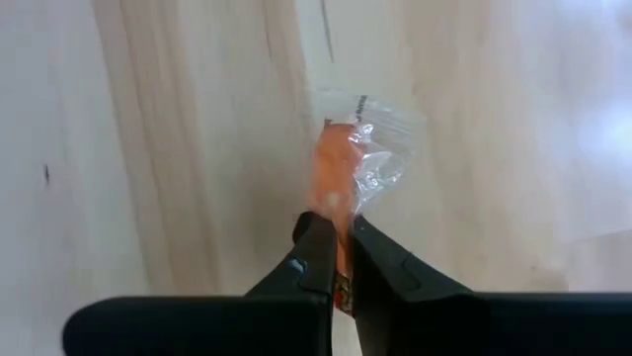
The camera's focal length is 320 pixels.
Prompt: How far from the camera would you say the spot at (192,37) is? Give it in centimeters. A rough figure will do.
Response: 12 centimeters.

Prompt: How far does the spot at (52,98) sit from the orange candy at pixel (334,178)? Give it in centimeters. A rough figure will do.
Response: 11 centimeters.

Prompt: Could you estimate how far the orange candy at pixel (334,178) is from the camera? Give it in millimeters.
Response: 105 millimeters.

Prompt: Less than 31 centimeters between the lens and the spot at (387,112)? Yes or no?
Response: Yes.

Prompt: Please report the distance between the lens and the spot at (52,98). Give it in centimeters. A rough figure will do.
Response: 12 centimeters.

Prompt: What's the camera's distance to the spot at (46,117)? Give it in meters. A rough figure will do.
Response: 0.12 meters.

